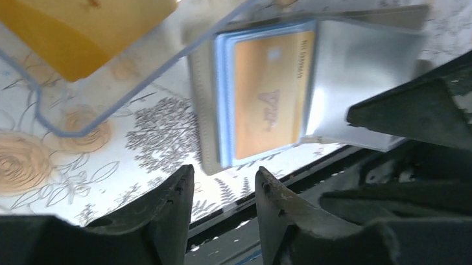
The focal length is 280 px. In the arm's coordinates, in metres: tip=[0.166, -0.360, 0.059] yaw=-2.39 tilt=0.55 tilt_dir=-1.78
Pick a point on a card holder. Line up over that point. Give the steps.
Card holder: pixel (212, 142)
Spot straight below the gripper: (191, 129)
Gap right in the picture ≈ 0.015 m
Gap up in the picture ≈ -0.015 m
Picture right, in the arm's axes = (cos(yaw), sin(yaw)) = (cos(-2.39), sin(-2.39)) = (-0.731, -0.683)
Picture up, in the arm's axes = (-sin(yaw), cos(yaw)) = (0.683, -0.731)
Move = gap right × picture right + gap up × picture up = 0.015 × (-0.731, -0.683) + (-0.015) × (0.683, -0.731) = (-0.021, 0.001) m
New position = tip + move = (0.166, -0.360) + (-0.021, 0.001) = (0.145, -0.359) m
Distance to move = √((-0.021)² + 0.001²) = 0.021 m
Lined up before the move (within 0.02 m)? 0.021 ≥ 0.02, so no
